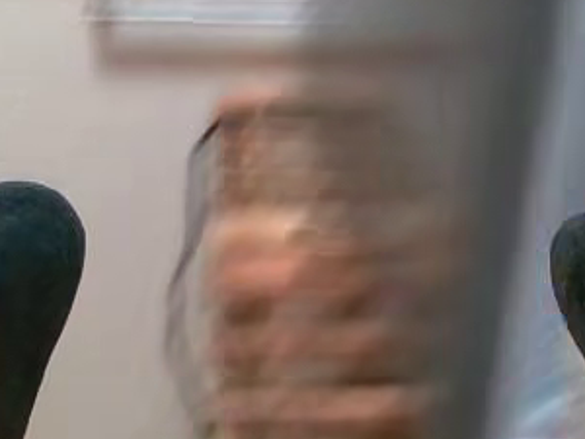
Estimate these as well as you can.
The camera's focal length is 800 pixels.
In the real scene, pixel column 521, row 168 and pixel column 301, row 414 are separated by 17.7cm, point to point.
Looking through the camera, pixel column 137, row 38 is about 64.1cm away.
Pixel column 521, row 168 sits 22.1cm from the camera.
From the lens, pixel column 468, row 334 is about 26.9cm away.
Relative to the camera, pixel column 301, row 414 sits at a depth of 35.5cm.
Weighing pixel column 192, row 26 against pixel column 316, row 363 for camera distance, the nearer is pixel column 316, row 363.
Along the camera's viewing axis, pixel column 582, row 342 is 10.1cm out.
Pixel column 137, row 38 and pixel column 582, row 342 are 58.9cm apart.
